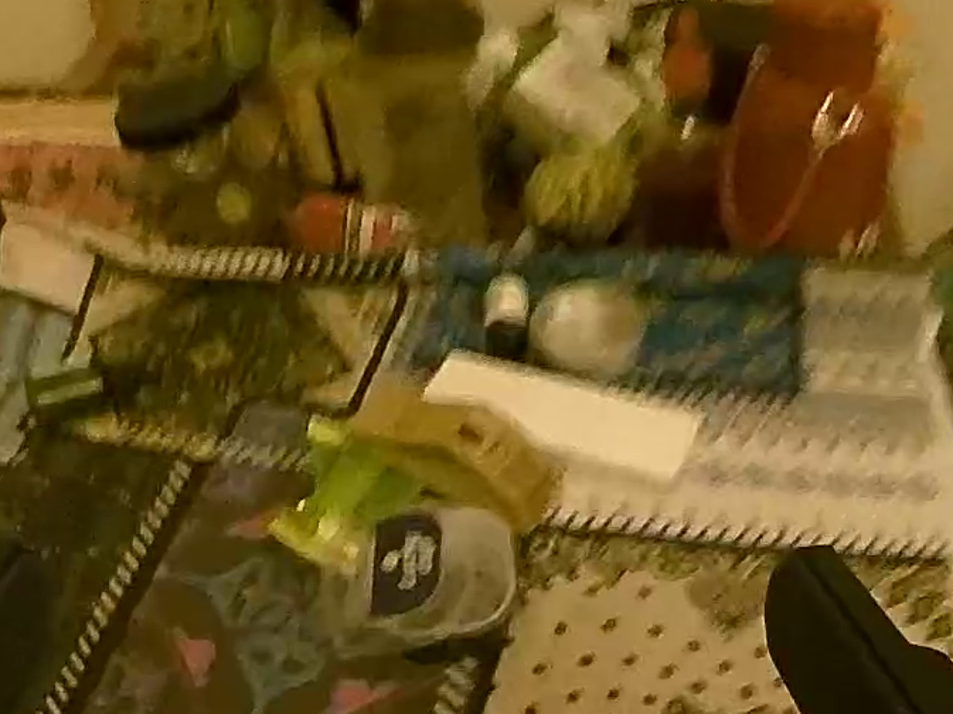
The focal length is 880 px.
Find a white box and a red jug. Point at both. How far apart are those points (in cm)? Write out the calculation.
White box: at (569, 420), depth ≈ 47.2 cm
Red jug: at (810, 128), depth ≈ 43.8 cm
Offset across the image ≈ 20.9 cm
Depth offset = 47.2 − 43.8 = 3.4 cm
Straight-line distance = √(offset across the image² + depth offset²) = √(20.9² + 3.4²) = 21.2 cm
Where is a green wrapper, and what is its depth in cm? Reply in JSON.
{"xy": [339, 496], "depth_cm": 44.8}
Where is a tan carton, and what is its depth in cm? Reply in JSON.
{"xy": [469, 446], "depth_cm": 43.7}
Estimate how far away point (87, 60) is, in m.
0.849
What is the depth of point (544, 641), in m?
0.388
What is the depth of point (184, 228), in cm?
62.9
